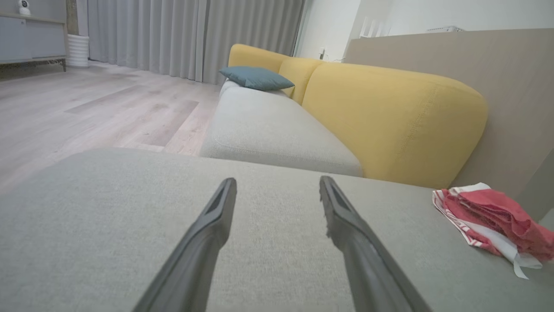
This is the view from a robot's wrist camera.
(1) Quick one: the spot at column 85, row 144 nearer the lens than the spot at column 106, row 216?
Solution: no
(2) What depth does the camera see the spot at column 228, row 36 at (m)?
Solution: From where the picture was taken, the spot at column 228, row 36 is about 3.25 m away.
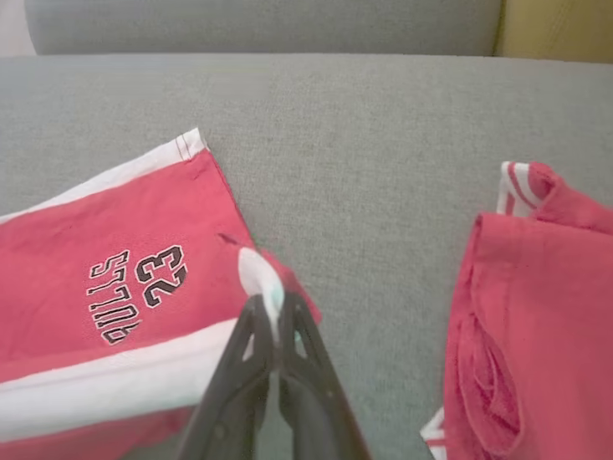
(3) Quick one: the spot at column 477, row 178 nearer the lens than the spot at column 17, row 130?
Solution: yes
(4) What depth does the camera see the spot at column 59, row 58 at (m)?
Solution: From where the picture was taken, the spot at column 59, row 58 is about 0.37 m away.
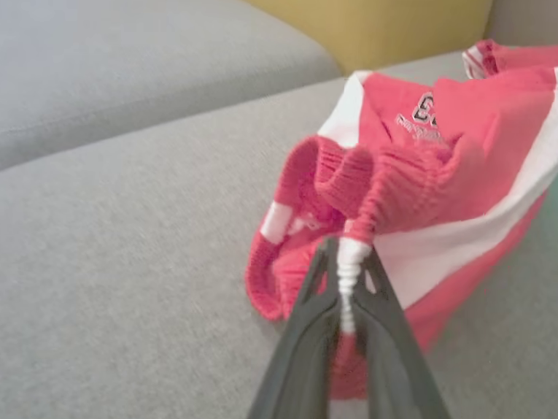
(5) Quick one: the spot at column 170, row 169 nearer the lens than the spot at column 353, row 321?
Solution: no
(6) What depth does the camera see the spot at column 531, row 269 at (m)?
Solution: From where the picture was taken, the spot at column 531, row 269 is about 0.20 m away.
